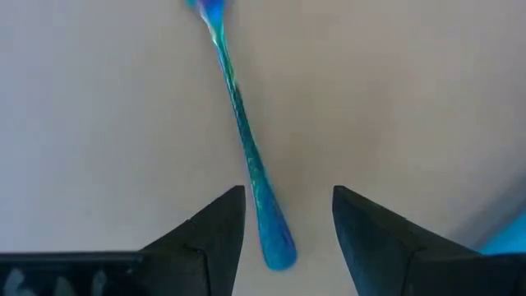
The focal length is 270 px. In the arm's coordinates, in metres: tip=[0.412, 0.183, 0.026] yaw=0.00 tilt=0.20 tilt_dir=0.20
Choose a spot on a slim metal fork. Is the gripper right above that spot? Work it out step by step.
Slim metal fork: at (246, 148)
Spot straight below the gripper: (279, 179)
Offset right in the image ≈ -0.015 m
Offset up in the image ≈ 0.016 m
Image right, in the arm's axes = (cos(yaw), sin(yaw)) = (cos(0.00), sin(0.00)) = (1.000, 0.000)
Image up, in the arm's axes = (-sin(yaw), cos(yaw)) = (0.000, 1.000)
Move = offset right × image right + offset up × image up = -0.015 × (1.000, 0.000) + 0.016 × (0.000, 1.000) = (-0.015, 0.016) m
Target = tip + move = (0.412, 0.183) + (-0.015, 0.016) = (0.397, 0.199) m
Length of the move = √((-0.015)² + 0.016²) = 0.022 m
Lined up (within 0.02 m)? 0.022 ≥ 0.02, so no
